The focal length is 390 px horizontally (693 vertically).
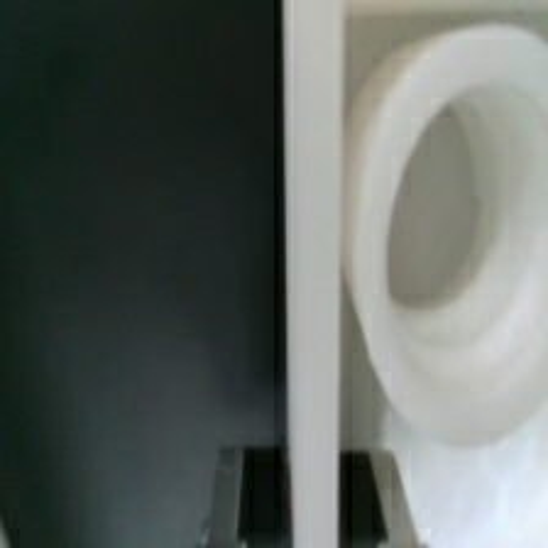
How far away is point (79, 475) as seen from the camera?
0.361ft

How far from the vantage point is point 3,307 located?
101 mm

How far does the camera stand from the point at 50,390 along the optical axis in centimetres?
10.6

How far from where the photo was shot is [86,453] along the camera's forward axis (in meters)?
0.109

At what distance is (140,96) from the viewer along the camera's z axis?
0.094 meters

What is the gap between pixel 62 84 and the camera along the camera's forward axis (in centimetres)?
9.4

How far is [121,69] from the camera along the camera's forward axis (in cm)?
9.3
